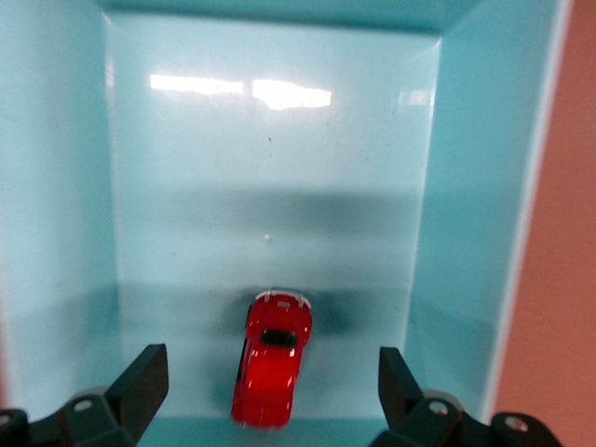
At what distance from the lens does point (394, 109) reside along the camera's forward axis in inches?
9.86

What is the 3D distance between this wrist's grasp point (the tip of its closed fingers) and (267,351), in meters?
0.067

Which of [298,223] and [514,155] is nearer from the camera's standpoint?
[514,155]

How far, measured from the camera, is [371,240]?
27.0 centimetres

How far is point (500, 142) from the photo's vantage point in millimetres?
187

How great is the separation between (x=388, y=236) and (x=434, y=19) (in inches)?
5.79

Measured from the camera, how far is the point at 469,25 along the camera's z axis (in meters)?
0.211

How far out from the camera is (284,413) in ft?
0.763

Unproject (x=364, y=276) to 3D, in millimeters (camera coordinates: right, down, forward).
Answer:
(49, 39, 276)

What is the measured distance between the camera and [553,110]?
259mm

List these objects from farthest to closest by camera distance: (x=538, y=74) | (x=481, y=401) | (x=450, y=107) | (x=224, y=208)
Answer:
(x=224, y=208)
(x=450, y=107)
(x=481, y=401)
(x=538, y=74)

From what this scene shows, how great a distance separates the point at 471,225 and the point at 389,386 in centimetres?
12.0

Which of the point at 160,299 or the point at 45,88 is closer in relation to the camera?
the point at 45,88

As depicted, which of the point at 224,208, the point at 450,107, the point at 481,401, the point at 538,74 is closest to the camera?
the point at 538,74

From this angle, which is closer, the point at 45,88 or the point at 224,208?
the point at 45,88

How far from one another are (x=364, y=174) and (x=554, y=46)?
0.128 meters

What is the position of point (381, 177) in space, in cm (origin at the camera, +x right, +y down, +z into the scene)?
(5.8, -3.4, 26.0)

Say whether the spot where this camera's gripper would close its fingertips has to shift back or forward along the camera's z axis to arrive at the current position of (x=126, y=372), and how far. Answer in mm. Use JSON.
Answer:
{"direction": "back", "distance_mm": 39}

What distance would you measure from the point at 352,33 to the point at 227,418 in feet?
0.986

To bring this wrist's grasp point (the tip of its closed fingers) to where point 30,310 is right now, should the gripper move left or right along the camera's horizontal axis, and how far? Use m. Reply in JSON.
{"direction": "left", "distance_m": 0.125}

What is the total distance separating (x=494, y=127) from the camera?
19.1 centimetres

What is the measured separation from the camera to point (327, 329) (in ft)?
0.926

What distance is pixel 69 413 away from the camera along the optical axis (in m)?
0.101

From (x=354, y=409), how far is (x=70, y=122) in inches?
11.41

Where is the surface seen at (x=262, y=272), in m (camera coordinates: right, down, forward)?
(-0.029, 0.035, 0.270)

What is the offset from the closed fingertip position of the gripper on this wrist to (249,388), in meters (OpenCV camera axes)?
(-0.022, 0.044, 0.063)

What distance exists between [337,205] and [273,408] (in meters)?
0.143
